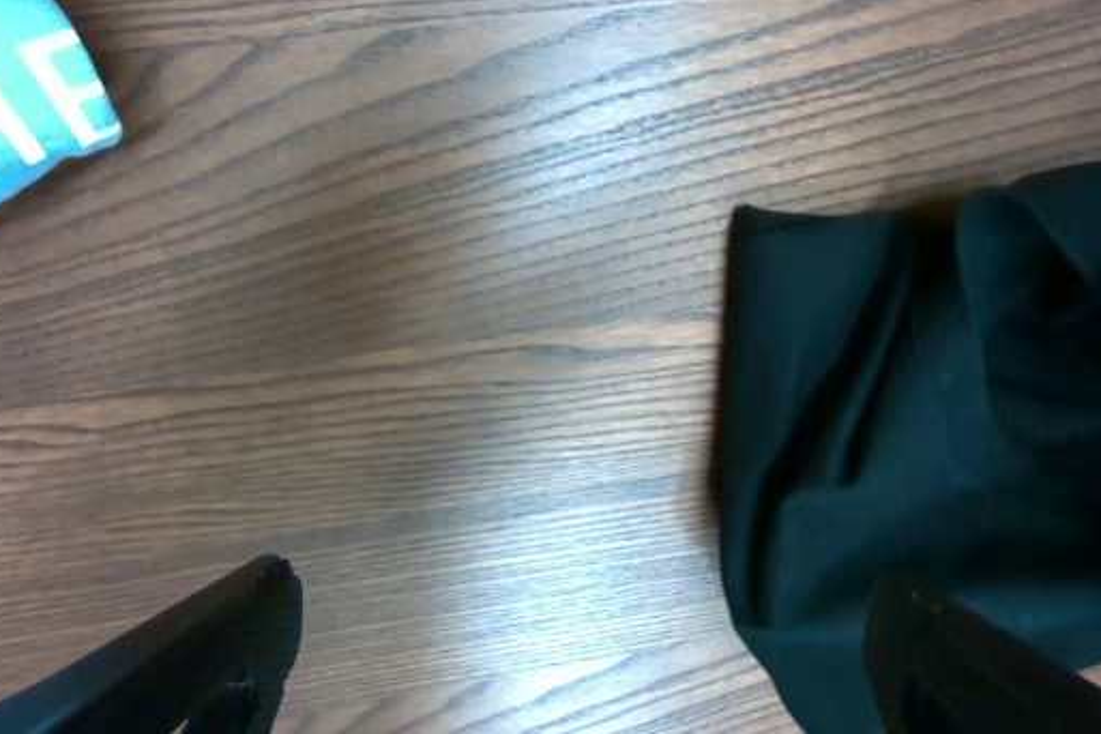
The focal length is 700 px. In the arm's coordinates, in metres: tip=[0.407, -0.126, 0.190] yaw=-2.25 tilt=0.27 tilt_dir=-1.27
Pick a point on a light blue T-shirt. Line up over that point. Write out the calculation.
Light blue T-shirt: at (7, 110)
Spot straight below the gripper: (513, 319)
Gap right in the picture: about -0.139 m
Gap up in the picture: about 0.073 m
Picture right, in the arm's axes = (cos(yaw), sin(yaw)) = (cos(-2.25), sin(-2.25)) = (-0.628, -0.778)
Picture up, in the arm's axes = (-sin(yaw), cos(yaw)) = (0.778, -0.628)
Move = gap right * picture right + gap up * picture up = -0.139 * (-0.628, -0.778) + 0.073 * (0.778, -0.628) = (0.144, 0.062) m
Target = tip + move = (0.407, -0.126) + (0.144, 0.062) = (0.551, -0.064) m
Distance to move = sqrt(0.144^2 + 0.062^2) = 0.157 m
Lined up before moving (within 0.02 m)? 0.157 >= 0.02, so no
